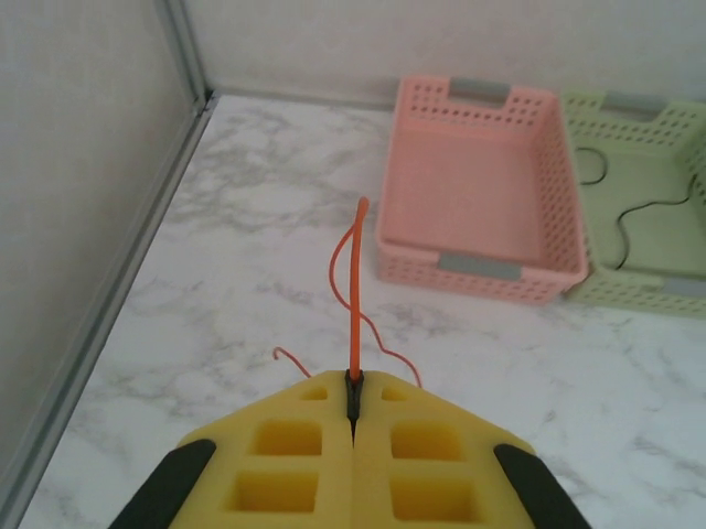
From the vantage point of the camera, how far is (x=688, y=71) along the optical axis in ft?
1.874

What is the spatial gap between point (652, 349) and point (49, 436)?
62.0 centimetres

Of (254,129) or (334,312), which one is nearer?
(334,312)

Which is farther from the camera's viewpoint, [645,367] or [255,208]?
[255,208]

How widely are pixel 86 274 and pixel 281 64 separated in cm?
40.9

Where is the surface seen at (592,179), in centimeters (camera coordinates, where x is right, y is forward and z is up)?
(33.1, 58.3, 11.6)

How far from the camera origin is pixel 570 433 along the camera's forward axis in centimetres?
41.2

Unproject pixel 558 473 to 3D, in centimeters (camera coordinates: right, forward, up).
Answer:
(19.2, 39.4, -19.4)

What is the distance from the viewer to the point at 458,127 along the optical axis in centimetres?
61.7

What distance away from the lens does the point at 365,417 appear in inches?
2.84

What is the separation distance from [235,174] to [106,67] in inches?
7.40

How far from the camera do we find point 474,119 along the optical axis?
1.979ft

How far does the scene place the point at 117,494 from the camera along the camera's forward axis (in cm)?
37.8

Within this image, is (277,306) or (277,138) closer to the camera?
(277,306)

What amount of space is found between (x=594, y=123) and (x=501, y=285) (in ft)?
1.031

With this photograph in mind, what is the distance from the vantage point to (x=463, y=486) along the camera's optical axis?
2.30 inches

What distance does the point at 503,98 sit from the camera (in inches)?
22.57
